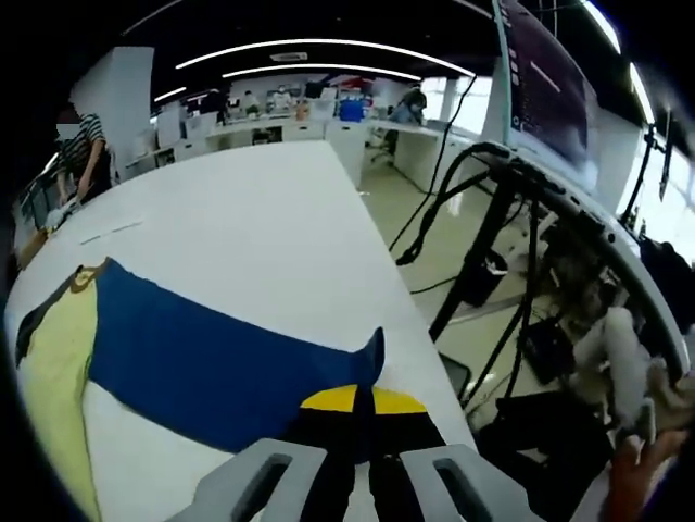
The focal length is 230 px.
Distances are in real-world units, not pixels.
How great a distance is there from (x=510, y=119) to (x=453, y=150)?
2.653 m

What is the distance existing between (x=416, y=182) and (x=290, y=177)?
2.578 m

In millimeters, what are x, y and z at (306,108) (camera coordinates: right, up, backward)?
(-485, 1615, -1682)

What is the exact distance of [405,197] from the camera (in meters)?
2.320

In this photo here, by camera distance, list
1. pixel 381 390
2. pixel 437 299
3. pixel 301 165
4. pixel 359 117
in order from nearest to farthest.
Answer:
pixel 381 390 → pixel 301 165 → pixel 437 299 → pixel 359 117

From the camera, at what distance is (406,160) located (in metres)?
2.727

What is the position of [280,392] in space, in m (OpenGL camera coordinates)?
(-0.051, -0.072, -0.132)

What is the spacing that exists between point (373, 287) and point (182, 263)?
226 mm

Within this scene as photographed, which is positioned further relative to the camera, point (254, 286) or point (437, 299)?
point (437, 299)

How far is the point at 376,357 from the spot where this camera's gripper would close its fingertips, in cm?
1.3

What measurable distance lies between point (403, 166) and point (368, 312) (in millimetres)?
3142

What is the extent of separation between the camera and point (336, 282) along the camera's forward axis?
0.219 meters

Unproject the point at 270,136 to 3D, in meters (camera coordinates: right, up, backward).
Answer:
(-1.636, 2.689, -3.474)

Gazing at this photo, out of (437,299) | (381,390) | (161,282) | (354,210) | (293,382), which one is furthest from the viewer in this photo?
(437,299)

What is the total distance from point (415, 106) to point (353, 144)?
5.265 ft

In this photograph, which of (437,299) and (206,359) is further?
(437,299)

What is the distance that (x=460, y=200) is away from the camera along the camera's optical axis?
2538 millimetres

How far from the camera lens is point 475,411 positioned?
2.683ft

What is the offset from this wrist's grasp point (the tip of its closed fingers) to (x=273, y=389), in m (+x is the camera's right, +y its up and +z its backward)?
(-0.067, -0.016, -0.005)

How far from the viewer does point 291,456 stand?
0.167ft

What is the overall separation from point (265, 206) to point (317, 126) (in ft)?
6.434

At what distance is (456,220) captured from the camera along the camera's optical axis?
83.95 inches

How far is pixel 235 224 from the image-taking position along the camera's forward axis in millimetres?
281

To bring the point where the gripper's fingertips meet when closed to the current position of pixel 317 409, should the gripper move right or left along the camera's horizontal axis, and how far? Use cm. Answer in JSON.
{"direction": "left", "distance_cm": 2.8}

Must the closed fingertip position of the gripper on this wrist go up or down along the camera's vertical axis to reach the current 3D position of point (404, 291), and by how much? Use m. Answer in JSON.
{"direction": "up", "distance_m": 0.044}

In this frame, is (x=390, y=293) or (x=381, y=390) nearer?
(x=381, y=390)

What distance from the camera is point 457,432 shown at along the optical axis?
0.128m
